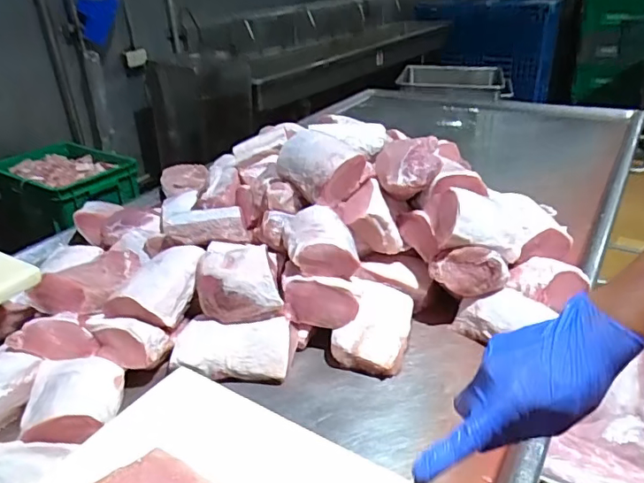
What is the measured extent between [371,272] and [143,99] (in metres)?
2.071

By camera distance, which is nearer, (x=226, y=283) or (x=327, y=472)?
(x=327, y=472)

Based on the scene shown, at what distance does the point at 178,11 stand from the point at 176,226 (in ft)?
6.197

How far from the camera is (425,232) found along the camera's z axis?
93.8cm

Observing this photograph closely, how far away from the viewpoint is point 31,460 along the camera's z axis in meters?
0.634

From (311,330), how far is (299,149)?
1.119 feet

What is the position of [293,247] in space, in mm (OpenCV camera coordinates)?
(-48, 10, 875)

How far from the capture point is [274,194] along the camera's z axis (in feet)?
3.253

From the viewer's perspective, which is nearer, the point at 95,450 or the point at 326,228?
the point at 95,450

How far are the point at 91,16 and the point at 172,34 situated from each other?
1.323 ft

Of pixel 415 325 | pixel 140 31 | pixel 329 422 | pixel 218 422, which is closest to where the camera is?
pixel 218 422

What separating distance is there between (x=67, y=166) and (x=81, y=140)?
0.346 metres

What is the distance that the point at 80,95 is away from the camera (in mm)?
2276

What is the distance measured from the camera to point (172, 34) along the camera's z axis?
2511mm

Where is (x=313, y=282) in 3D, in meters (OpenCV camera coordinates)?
(-0.014, 0.067, 0.854)

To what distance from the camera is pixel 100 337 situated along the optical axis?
32.57 inches

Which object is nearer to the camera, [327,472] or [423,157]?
[327,472]

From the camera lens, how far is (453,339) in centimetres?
89.7

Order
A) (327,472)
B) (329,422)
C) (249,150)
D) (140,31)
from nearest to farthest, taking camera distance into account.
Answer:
(327,472) < (329,422) < (249,150) < (140,31)

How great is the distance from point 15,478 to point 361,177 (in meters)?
0.688

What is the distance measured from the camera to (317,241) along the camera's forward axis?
843 mm

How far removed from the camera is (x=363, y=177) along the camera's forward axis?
0.980 meters

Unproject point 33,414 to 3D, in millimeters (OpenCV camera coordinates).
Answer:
(-386, 231, 700)
